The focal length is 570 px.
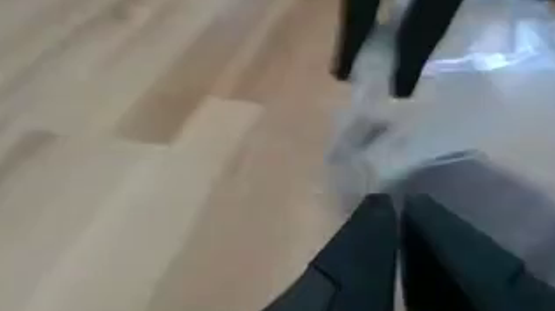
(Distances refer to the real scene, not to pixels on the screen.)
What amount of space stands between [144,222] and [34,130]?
110mm

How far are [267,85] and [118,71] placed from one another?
4.10 inches

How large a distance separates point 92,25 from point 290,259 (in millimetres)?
287

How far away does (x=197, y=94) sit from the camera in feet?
1.22

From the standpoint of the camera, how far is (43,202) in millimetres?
296

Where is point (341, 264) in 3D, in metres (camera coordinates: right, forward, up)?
(0.008, 0.074, -0.014)

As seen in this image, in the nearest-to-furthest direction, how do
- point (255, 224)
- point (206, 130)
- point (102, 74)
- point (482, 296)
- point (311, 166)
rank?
point (482, 296)
point (255, 224)
point (311, 166)
point (206, 130)
point (102, 74)

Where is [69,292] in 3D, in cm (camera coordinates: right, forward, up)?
(-8.7, 25.0, -5.7)

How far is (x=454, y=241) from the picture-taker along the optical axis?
3.12 inches

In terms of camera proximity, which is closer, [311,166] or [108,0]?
[311,166]

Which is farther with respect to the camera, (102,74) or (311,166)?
(102,74)

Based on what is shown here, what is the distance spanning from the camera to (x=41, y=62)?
409 millimetres

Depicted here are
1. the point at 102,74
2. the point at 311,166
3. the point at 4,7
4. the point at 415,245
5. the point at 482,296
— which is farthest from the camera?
the point at 4,7

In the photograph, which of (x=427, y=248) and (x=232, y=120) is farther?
(x=232, y=120)

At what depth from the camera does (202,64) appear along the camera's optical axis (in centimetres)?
40.1

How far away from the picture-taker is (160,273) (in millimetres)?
257

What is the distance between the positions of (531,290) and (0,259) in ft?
0.84

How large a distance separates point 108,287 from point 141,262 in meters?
0.02

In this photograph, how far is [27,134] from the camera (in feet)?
1.12

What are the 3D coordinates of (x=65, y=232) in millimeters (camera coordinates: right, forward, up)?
(-99, 279, -36)

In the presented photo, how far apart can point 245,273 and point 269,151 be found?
3.40 inches

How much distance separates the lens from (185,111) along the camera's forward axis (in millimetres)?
356

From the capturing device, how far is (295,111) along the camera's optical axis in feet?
1.16
